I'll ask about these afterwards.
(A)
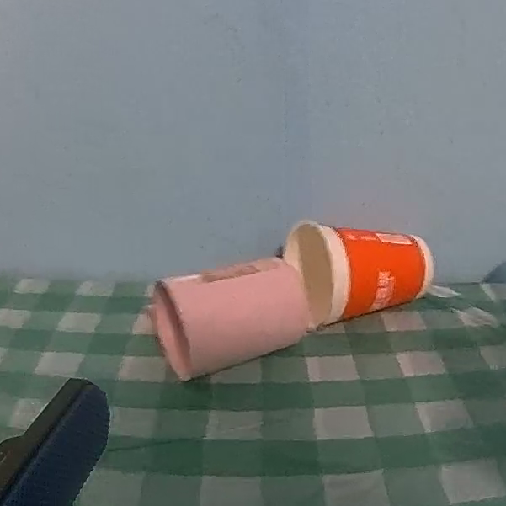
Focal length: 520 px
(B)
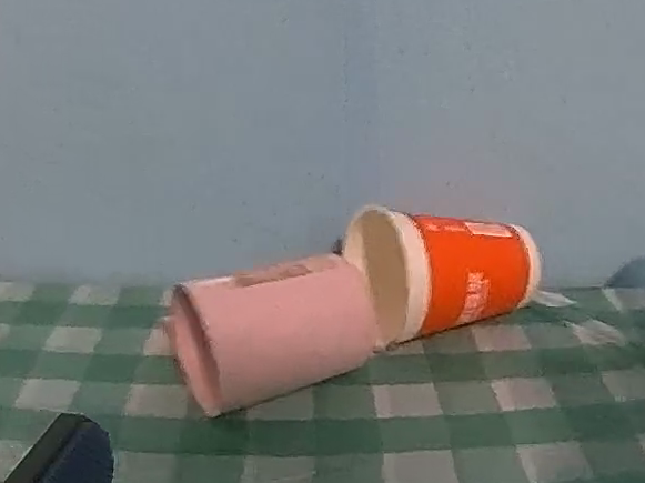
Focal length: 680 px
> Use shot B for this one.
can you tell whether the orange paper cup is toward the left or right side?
right
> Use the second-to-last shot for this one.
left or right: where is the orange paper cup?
right
